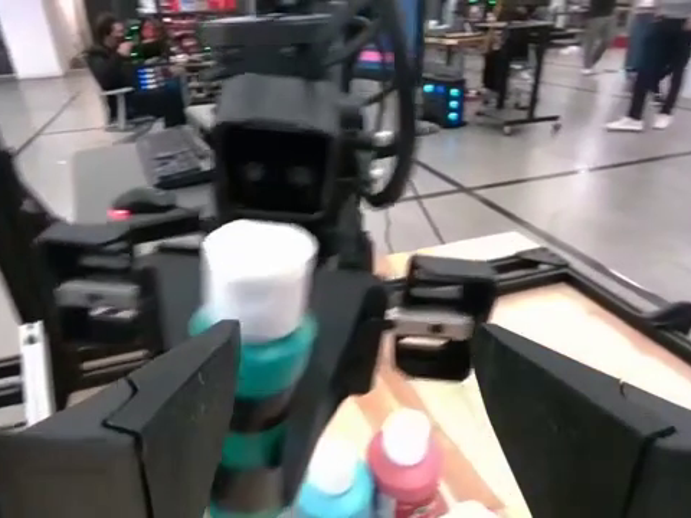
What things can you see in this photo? There are bottles with white caps, black robot grippers, a table, a keyboard, a computer mouse, a computer tower with glowing lights, and some people in the background.
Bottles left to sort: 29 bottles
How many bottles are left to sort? There are 29 bottles left to sort.
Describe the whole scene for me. A teal bottle with a white cap is in front of some black robotic equipment, with more capped bottles on the table below, one of them red. Dark gripper fingers reach in from the bottom corners. Behind them is a big open room with desks, a person sitting in a chair and people standing.
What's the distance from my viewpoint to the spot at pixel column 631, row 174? 3.74 meters
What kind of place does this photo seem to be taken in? It looks like a large indoor workshop or lab with a shiny grey floor.
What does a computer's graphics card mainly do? It produces the images that are shown on the screen.
